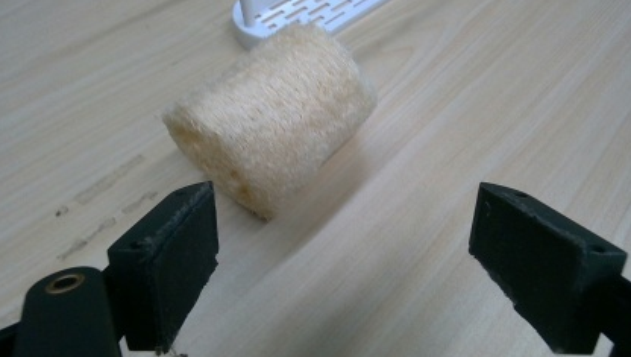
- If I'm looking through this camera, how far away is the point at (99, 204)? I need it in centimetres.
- It's about 17.1cm away.
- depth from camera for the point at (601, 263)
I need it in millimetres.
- Close to 61mm.
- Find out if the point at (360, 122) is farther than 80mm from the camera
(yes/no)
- Yes.
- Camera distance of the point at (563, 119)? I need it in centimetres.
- Roughly 19.6cm.
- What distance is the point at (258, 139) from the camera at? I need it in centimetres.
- 12.2cm from the camera.
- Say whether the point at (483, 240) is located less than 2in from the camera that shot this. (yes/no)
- No.
